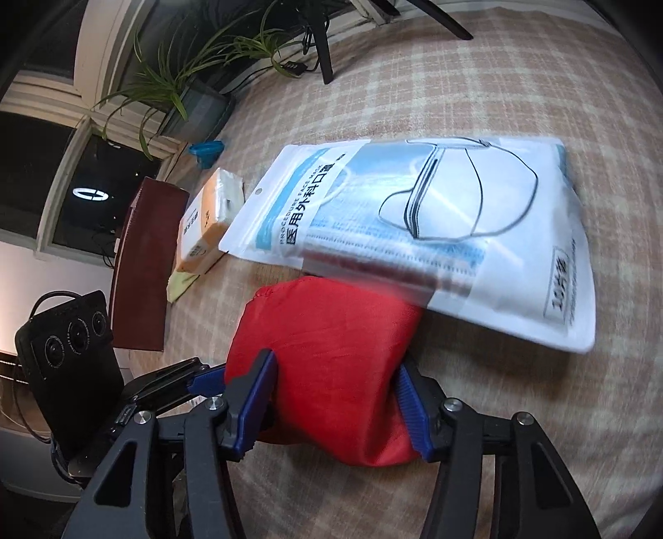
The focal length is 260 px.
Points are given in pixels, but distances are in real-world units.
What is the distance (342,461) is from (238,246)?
6.19 inches

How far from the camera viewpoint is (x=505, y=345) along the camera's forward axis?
0.344 feet

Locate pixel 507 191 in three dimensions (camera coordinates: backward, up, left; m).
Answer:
(-0.080, 0.039, -0.070)

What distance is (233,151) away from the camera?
0.327 m

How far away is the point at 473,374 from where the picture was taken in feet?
0.368

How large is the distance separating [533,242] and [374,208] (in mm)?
71

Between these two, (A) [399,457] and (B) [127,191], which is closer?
(A) [399,457]

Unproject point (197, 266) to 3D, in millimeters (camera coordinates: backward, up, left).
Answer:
(-272, 25, 160)

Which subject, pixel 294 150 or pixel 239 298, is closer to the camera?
pixel 294 150

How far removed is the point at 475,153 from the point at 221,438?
15.4 cm

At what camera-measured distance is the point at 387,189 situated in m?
0.113

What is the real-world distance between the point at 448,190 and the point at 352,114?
15.5 centimetres

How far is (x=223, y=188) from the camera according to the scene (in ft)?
0.775

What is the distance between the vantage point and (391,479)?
0.124m

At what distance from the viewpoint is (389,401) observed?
0.323ft

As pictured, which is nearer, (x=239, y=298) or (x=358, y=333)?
(x=358, y=333)

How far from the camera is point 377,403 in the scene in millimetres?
93

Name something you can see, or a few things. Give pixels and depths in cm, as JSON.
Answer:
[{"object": "face-mask pouch", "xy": [435, 231], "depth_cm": 9.3}]
